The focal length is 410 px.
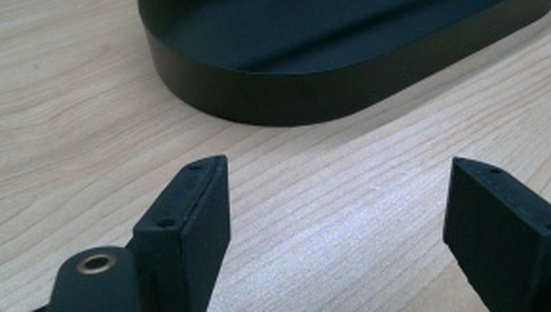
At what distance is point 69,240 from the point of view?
16.0 cm

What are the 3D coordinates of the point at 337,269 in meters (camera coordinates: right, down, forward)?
(0.023, 0.041, 0.148)

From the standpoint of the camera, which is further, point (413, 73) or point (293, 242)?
point (413, 73)

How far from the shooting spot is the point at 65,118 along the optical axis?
0.671ft

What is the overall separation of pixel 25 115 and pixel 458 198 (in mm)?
202

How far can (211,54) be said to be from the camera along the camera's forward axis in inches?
9.22

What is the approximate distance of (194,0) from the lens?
10.43 inches

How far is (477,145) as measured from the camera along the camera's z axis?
7.31 inches

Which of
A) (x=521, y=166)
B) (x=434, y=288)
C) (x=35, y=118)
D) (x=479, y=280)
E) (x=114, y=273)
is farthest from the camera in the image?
(x=35, y=118)

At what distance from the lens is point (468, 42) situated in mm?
221

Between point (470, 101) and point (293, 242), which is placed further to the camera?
point (470, 101)

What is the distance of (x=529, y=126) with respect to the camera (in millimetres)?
193

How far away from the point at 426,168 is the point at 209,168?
0.118 meters

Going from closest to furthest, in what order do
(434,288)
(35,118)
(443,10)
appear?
(434,288) → (35,118) → (443,10)

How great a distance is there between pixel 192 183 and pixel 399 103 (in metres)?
0.148

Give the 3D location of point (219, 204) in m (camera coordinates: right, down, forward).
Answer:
(-0.012, 0.011, 0.092)

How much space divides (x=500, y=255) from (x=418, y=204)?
91mm

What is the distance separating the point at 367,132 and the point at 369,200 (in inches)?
1.55

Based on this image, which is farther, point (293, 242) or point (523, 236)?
point (293, 242)

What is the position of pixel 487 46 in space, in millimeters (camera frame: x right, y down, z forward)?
(125, -65, 237)

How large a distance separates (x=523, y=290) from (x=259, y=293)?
9.2 centimetres

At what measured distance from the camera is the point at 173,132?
0.646 ft

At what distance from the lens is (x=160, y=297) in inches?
2.81
